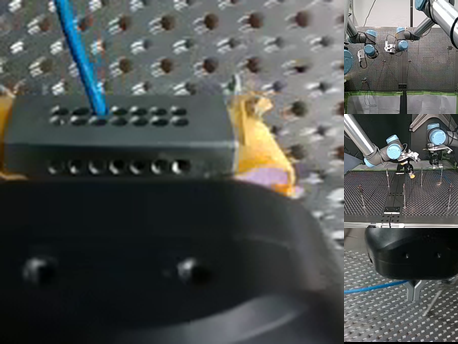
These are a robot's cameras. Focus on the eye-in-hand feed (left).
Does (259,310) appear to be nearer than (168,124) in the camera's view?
Yes

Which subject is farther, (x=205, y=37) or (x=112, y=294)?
(x=205, y=37)

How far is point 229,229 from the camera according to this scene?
0.281 feet

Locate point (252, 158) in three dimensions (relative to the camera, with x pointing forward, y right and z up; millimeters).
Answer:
(124, 16, 3)

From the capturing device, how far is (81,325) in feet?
0.229

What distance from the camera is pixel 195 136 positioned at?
0.119m

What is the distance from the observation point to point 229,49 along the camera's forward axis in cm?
28.1

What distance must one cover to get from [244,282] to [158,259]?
0.036 feet

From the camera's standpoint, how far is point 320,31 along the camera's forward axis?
10.87 inches

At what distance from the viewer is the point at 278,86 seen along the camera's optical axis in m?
0.283

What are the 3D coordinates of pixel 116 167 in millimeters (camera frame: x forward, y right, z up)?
(119, -11, 1)

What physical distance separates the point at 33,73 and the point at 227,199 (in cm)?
21.9

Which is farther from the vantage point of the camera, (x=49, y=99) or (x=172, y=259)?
(x=49, y=99)

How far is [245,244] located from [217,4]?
0.212m

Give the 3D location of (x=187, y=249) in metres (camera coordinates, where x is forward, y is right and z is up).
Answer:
(0.081, 0.002, -0.010)

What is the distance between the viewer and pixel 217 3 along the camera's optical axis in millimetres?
277

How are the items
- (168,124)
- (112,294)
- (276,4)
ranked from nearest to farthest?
(112,294)
(168,124)
(276,4)

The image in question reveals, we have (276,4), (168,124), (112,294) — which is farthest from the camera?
(276,4)

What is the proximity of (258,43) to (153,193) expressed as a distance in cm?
20.2

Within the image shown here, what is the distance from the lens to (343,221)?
0.292 m

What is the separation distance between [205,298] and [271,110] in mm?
218

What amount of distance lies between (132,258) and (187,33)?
0.215 metres

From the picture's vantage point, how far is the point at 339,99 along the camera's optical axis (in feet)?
0.923
